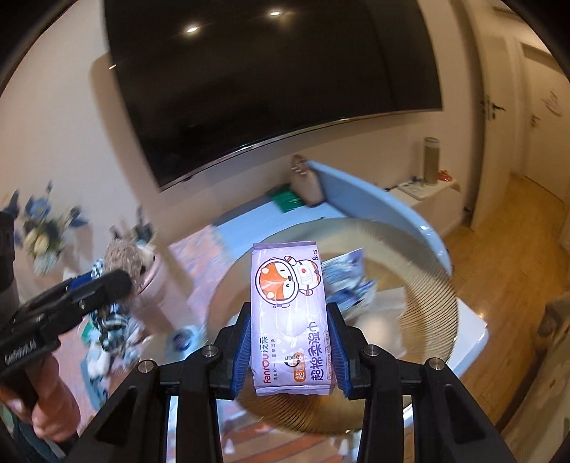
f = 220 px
[INFO] the spot at pixel column 137, row 151 depth: 15 in
[INFO] depth of the spot at pixel column 104, row 267: 6 in
[INFO] farther of the spot at pixel column 279, row 143 and the spot at pixel column 446, row 324: the spot at pixel column 279, row 143
[INFO] depth at the spot at pixel column 389, row 100: 19 in
[INFO] the spot at pixel column 214, row 108 or the spot at pixel column 417, row 115 nearer camera: the spot at pixel column 214, row 108
[INFO] the spot at pixel column 214, row 108 distance from the spot at pixel column 389, row 100: 19 in
[INFO] spatial distance the spot at pixel column 417, row 115 to the spot at pixel column 137, row 151: 39 in
